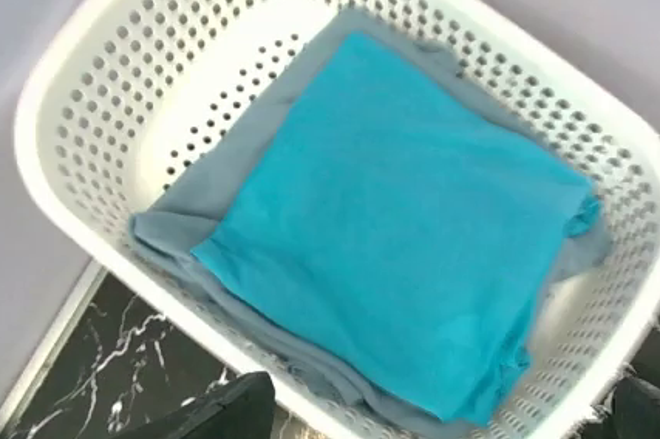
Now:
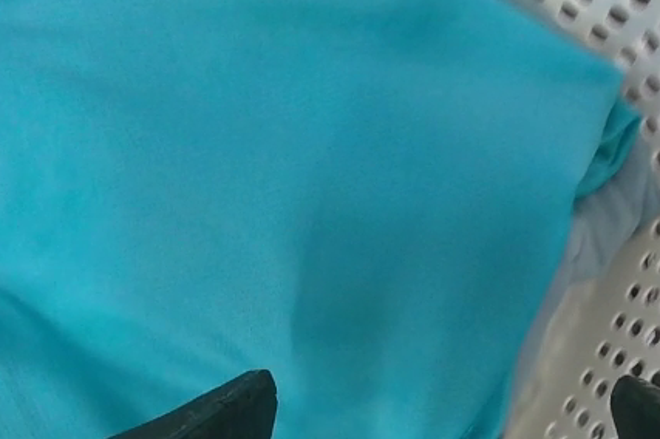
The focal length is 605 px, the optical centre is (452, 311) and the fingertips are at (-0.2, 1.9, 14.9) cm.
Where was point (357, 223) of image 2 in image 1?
[464, 235]
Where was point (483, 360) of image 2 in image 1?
[517, 300]
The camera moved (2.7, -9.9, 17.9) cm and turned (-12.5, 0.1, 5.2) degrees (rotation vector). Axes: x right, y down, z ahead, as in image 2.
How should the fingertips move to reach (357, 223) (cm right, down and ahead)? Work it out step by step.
Same point in image 1: (464, 235)
Lens distortion: small
With the camera's turn undone = (464, 235) rotated by (12.5, -0.1, -5.2) degrees = (450, 94)
Disparity in y = 94 - 223 = -129 px
Pixels from centre = 94 - 311 = -217 px
Depth = (focal length · move down - pixels from centre · move ahead) / disparity = (605 · (-9.9) - (-217) · 17.9) / (-129) = (-5989.5 - (-3884.3)) / (-129) = -2105.2 / (-129) = 16.3 cm
Right of the camera = (x - centre x) · depth / focal length = (357 - 452) · 16.3 / 605 = -2.6 cm
Down from the camera = (y - centre y) · depth / focal length = (223 - 311) · 16.3 / 605 = -2.4 cm
From the fingertips = (right, down, depth) - fingertips = (-2.6, -2.4, 16.3) - (-0.2, 1.9, 14.9) = (-2.4, -4.3, 1.4) cm
Between the fingers? no
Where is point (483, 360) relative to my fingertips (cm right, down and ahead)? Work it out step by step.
Same point in image 1: (517, 300)
Lens distortion: small
With the camera's turn undone = (517, 300) rotated by (12.5, -0.1, -5.2) degrees = (510, 159)
Disparity in y = 159 - 360 = -201 px
Pixels from centre = 159 - 311 = -152 px
Depth = (focal length · move down - pixels from centre · move ahead) / disparity = (605 · (-9.9) - (-152) · 17.9) / (-201) = (-5989.5 - (-2720.8)) / (-201) = -3268.7 / (-201) = 16.3 cm
Right of the camera = (x - centre x) · depth / focal length = (483 - 452) · 16.3 / 605 = 0.8 cm
Down from the camera = (y - centre y) · depth / focal length = (360 - 311) · 16.3 / 605 = 1.3 cm
From the fingertips = (right, down, depth) - fingertips = (0.8, 1.3, 16.3) - (-0.2, 1.9, 14.9) = (1.0, -0.6, 1.4) cm
Between the fingers? maybe
